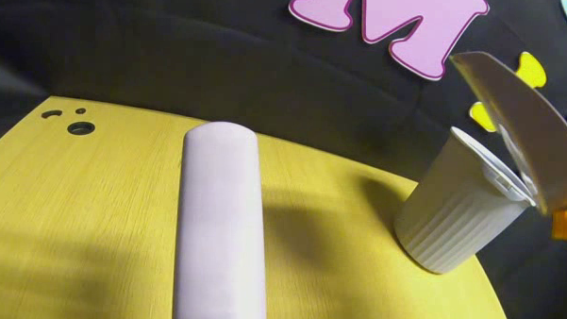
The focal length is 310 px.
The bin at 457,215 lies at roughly 0.46 m from the camera.
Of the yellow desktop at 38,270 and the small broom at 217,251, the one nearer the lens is the small broom.
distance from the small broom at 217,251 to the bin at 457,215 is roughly 0.49 m
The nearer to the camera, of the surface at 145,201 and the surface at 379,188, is the surface at 145,201.
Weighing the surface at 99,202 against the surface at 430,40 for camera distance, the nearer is the surface at 99,202.
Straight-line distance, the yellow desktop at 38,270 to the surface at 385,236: 0.56 m.
